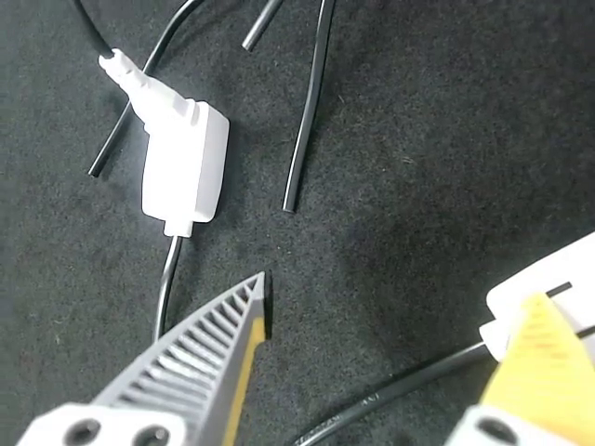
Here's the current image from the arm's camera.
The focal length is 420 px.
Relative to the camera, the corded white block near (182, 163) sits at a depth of 20 cm.
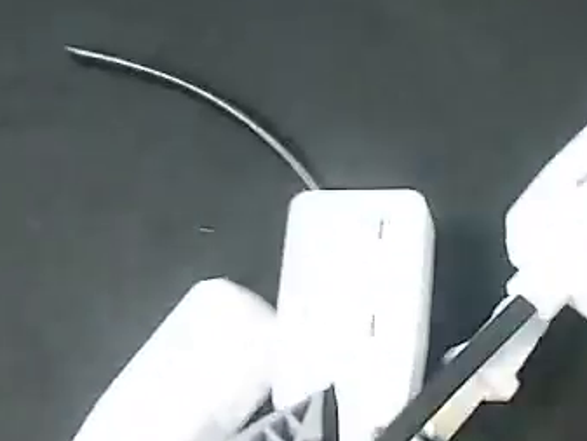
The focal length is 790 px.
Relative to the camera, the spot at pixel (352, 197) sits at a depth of 17 cm.
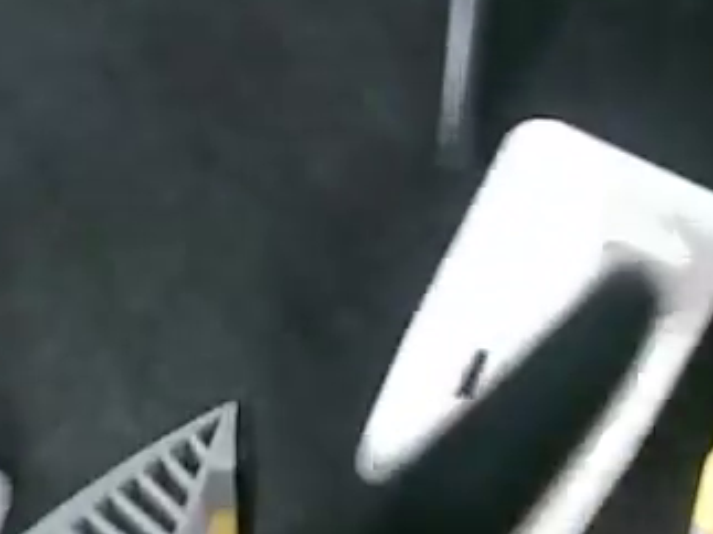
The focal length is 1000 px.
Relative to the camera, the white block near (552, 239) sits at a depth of 12 cm.
